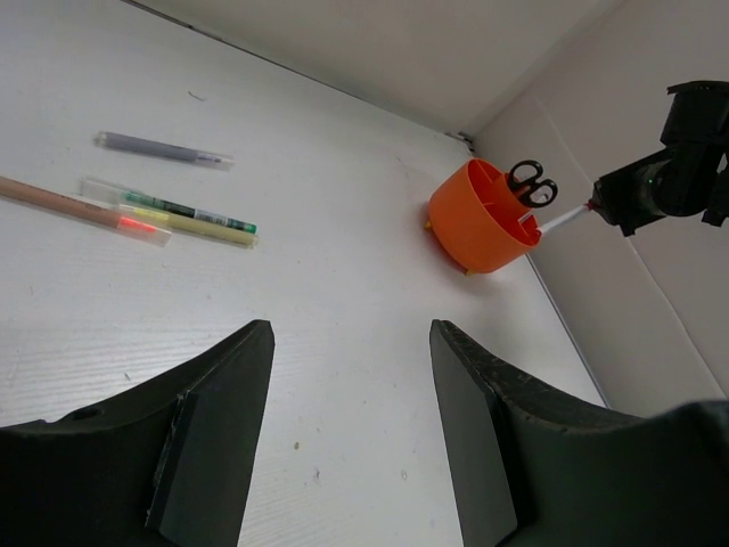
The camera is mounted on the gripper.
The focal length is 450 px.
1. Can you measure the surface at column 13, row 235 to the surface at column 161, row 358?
About 4.9 inches
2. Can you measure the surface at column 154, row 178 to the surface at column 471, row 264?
About 15.8 inches
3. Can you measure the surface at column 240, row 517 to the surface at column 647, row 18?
About 36.5 inches
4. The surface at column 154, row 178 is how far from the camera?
About 15.1 inches
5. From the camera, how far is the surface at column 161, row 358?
About 12.2 inches
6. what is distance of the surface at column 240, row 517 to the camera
About 4.4 inches
